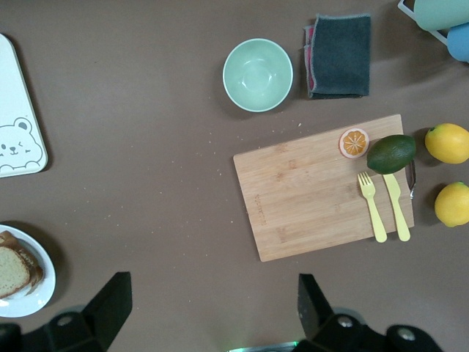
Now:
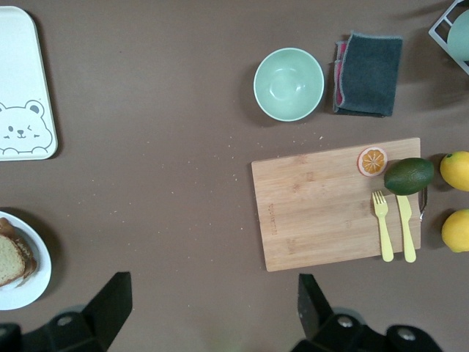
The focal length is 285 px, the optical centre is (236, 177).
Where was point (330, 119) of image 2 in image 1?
[307, 105]
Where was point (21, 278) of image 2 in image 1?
[29, 286]
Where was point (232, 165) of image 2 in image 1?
[215, 160]
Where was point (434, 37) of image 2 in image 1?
[404, 9]
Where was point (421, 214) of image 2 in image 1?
[411, 191]
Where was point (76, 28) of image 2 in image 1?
[51, 44]
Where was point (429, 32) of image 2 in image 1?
[398, 6]
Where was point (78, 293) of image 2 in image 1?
[84, 297]
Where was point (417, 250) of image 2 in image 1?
[411, 228]
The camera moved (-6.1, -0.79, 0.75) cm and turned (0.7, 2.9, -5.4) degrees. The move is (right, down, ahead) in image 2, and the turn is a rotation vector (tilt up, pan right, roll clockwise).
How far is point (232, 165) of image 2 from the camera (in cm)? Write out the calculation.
Match in image 1: (215, 160)
Lens distortion: small
With the camera's turn undone = (215, 160) rotated by (-0.7, -2.9, 5.4) degrees = (202, 161)
Disparity in x = 202 - 232 = -30 px
Pixels from centre = 202 - 236 = -34 px
Depth = (focal length × move right - pixels from centre × move ahead) / disparity = (285 × (-6.1) - (-34) × 0.75) / (-30) = (-1738.5 - (-25.5)) / (-30) = -1713 / (-30) = 57.1 cm
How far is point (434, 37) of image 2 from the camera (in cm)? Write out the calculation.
Match in image 1: (404, 9)
Lens distortion: small
With the camera's turn undone = (404, 9) rotated by (-0.7, -2.9, 5.4) degrees = (398, 34)
Disparity in x = 398 - 434 = -36 px
Pixels from centre = 398 - 236 = 162 px
Depth = (focal length × move right - pixels from centre × move ahead) / disparity = (285 × (-6.1) - 162 × 0.75) / (-36) = (-1738.5 - 121.5) / (-36) = -1860 / (-36) = 51.7 cm
